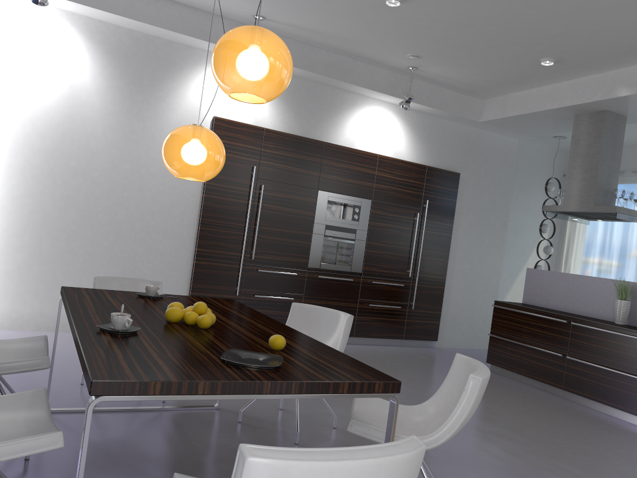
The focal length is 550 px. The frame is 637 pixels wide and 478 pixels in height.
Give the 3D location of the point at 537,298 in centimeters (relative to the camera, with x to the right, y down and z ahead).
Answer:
(266, 72, 672)

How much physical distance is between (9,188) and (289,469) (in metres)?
5.15

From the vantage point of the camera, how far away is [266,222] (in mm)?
6503

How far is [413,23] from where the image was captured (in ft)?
17.6

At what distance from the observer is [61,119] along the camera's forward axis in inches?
217

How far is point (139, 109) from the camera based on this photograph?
583 centimetres

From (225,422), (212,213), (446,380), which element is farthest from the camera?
(212,213)

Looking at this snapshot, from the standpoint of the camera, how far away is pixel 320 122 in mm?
6814

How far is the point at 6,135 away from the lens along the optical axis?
17.4 feet

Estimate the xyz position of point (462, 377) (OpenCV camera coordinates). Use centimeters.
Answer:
(71, 68, 272)

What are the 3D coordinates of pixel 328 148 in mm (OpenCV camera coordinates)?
(127, -1119, 6822)

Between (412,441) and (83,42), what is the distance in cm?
549

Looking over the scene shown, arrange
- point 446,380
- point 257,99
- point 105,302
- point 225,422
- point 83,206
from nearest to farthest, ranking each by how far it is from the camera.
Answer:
point 257,99
point 446,380
point 105,302
point 225,422
point 83,206

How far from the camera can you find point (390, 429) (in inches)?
84.2

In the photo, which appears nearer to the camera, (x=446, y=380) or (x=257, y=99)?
(x=257, y=99)

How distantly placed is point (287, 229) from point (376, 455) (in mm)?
5393

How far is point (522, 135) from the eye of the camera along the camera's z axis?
26.3 ft

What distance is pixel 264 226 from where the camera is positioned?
6494 mm

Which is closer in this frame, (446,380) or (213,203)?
(446,380)

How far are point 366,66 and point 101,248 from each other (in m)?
3.72

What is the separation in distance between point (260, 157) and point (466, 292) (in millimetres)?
3709

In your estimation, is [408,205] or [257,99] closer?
[257,99]

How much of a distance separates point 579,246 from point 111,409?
8539 mm
